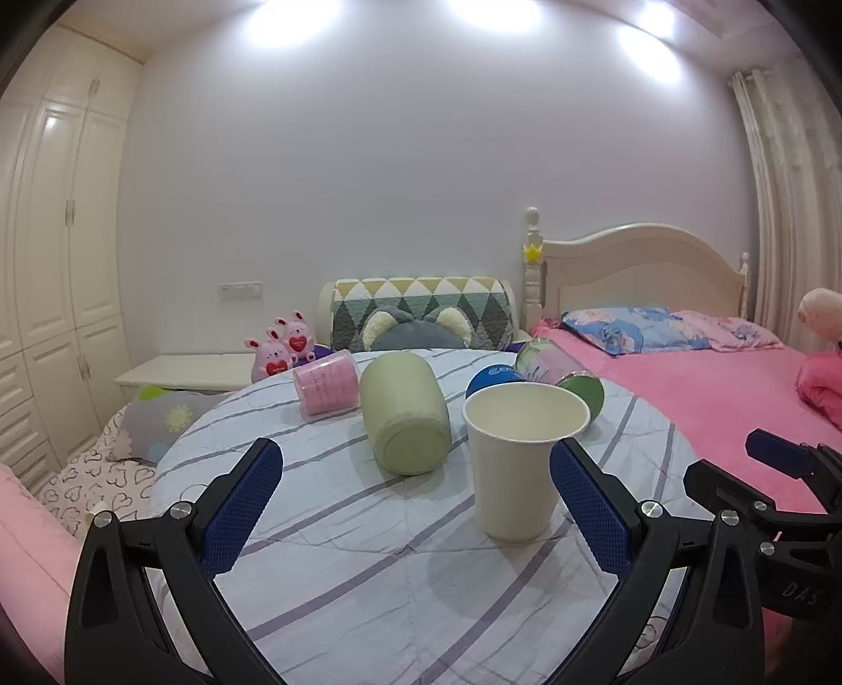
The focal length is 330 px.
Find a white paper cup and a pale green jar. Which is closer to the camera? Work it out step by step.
White paper cup: at (519, 464), depth ≈ 14.7 cm
Pale green jar: at (405, 414), depth ≈ 23.5 cm
Comparison: 14.7 < 23.5
Closer: white paper cup
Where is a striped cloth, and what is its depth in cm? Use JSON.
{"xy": [337, 568], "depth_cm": 15.2}
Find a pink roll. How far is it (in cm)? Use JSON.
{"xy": [327, 390], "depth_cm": 33.8}
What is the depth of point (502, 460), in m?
0.15
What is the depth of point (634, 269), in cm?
125.1
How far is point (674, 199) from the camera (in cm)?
116.6
